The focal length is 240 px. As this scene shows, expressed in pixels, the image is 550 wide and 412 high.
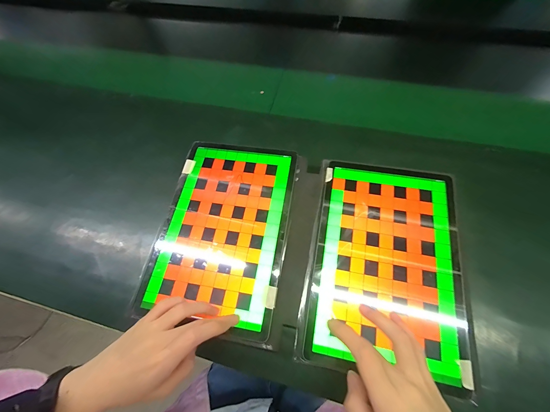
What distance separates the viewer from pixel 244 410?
36.8cm

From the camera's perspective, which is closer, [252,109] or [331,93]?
[252,109]

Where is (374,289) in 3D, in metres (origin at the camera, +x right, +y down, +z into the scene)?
(0.116, 0.097, 0.278)

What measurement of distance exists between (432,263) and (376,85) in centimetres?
38.3

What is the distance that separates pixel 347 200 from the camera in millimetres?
323

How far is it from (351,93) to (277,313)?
458mm

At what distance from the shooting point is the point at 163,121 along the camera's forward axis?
1.464 feet

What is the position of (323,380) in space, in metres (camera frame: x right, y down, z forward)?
(0.053, 0.192, 0.263)

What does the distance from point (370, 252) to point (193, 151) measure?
0.293m

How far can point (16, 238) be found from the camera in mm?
380

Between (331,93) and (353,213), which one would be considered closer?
(353,213)

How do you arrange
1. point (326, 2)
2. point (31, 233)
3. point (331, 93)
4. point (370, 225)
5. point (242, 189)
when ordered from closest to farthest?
1. point (370, 225)
2. point (242, 189)
3. point (31, 233)
4. point (331, 93)
5. point (326, 2)

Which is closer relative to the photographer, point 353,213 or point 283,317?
point 283,317

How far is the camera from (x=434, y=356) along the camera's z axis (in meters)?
0.247

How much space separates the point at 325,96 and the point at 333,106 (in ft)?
0.089

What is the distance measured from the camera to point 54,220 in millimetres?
394

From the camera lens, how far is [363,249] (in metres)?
0.296

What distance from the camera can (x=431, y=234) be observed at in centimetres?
29.6

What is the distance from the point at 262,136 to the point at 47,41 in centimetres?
74.9

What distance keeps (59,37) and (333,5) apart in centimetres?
100.8

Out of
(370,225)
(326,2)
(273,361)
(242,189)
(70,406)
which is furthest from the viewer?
(326,2)

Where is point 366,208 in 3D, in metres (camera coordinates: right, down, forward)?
(0.122, 0.004, 0.317)

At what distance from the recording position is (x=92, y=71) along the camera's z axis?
0.705m
